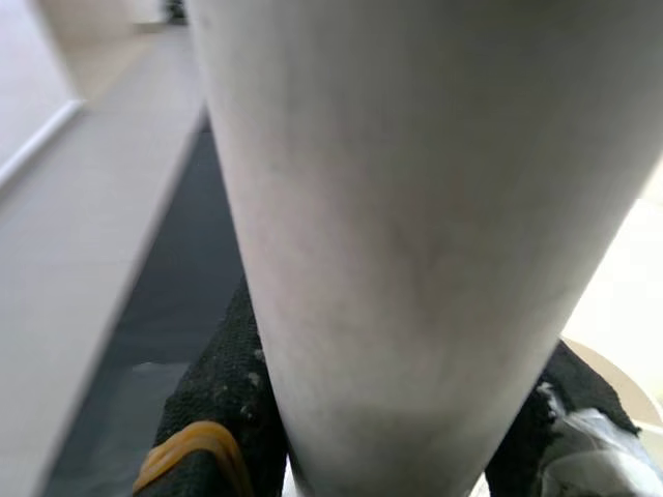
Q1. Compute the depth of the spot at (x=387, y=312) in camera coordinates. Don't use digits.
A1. Four centimetres

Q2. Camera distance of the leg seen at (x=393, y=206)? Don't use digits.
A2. Four centimetres

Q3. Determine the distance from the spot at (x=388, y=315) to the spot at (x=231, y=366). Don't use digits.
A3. Three centimetres

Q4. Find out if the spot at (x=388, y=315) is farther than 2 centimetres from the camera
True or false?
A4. True

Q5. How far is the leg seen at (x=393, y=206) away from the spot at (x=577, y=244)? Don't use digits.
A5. Two centimetres

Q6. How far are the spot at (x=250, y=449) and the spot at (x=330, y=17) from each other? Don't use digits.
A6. Five centimetres

